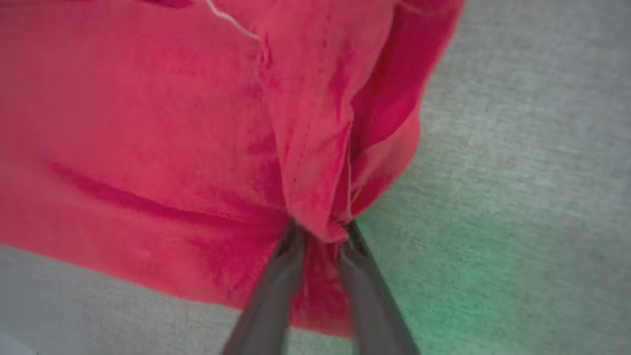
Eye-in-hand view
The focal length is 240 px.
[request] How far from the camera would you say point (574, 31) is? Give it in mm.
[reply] About 66 mm.
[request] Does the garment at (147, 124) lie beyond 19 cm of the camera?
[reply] No.
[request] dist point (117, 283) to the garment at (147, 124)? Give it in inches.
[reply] About 3 in.
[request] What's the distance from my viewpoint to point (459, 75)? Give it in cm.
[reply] About 7 cm.
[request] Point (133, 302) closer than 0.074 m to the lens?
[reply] No.
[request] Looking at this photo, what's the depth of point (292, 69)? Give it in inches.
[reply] About 3 in.
